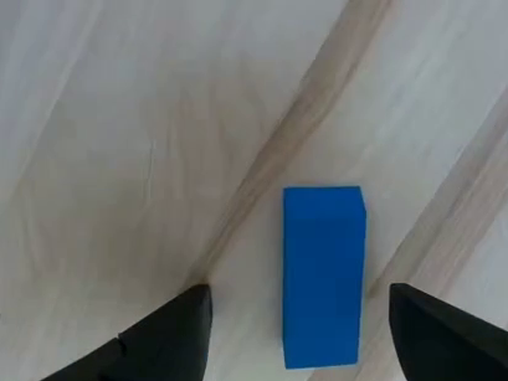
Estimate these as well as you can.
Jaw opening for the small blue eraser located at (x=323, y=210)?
20 millimetres
